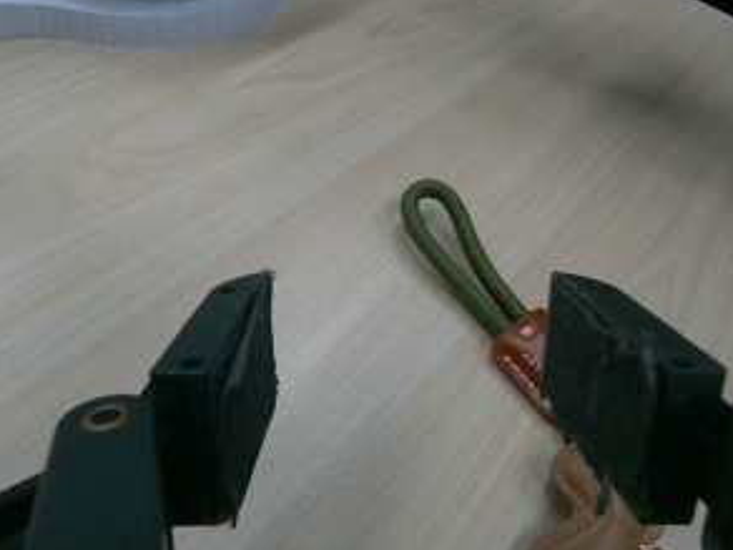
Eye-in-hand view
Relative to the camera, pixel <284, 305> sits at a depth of 18.2 cm.
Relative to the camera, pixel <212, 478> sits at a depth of 7.1 cm.
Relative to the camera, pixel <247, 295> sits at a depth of 9.1 cm.
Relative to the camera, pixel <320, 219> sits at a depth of 20.9 cm.
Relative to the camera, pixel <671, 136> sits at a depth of 29.1 cm.
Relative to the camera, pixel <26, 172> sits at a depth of 19.7 cm.
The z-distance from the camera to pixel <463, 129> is 26.1 cm.
